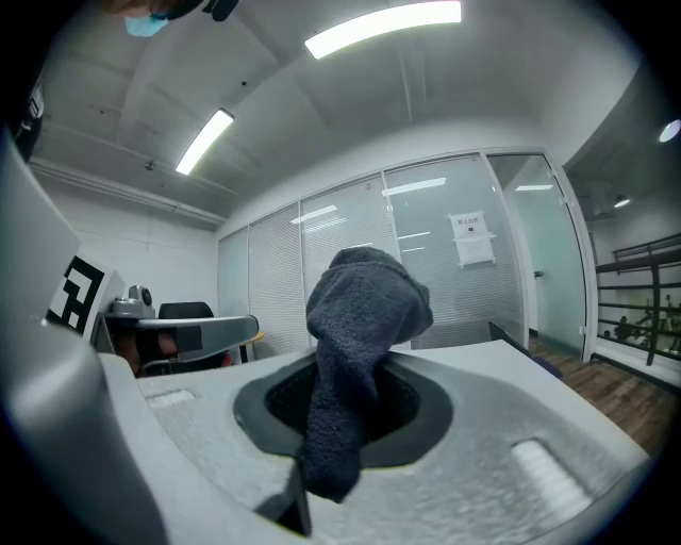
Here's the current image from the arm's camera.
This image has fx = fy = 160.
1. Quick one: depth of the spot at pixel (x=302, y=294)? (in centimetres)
191.5 centimetres.
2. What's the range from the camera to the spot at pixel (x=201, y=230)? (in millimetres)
2735 millimetres.
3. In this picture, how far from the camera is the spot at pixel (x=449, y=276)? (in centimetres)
129.6 centimetres.
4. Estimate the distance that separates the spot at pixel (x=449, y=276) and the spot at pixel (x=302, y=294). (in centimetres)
159.3 centimetres.
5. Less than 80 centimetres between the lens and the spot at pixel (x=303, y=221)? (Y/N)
N.
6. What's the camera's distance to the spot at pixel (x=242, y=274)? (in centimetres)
249.7 centimetres.
